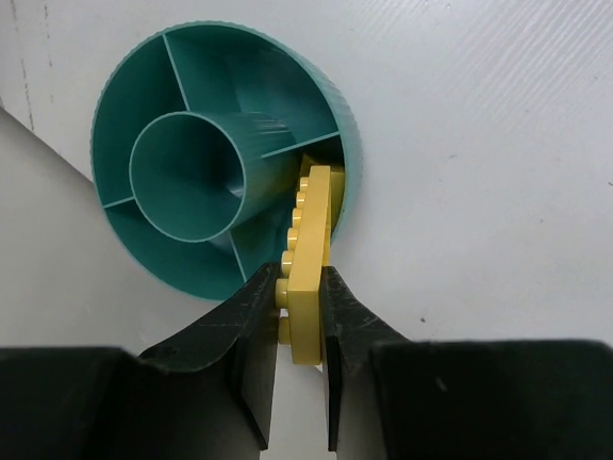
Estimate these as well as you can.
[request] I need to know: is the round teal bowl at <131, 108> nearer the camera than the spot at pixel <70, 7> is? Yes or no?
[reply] Yes.
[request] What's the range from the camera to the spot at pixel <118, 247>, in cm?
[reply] Its depth is about 36.4 centimetres.
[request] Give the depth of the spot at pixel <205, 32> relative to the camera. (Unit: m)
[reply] Depth: 0.217 metres.
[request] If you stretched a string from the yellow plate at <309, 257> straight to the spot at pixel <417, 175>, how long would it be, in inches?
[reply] Approximately 6.8 inches.
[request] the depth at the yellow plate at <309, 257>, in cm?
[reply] It's roughly 14.0 centimetres from the lens.
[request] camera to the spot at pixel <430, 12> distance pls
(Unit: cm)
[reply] Depth: 26.0 centimetres.
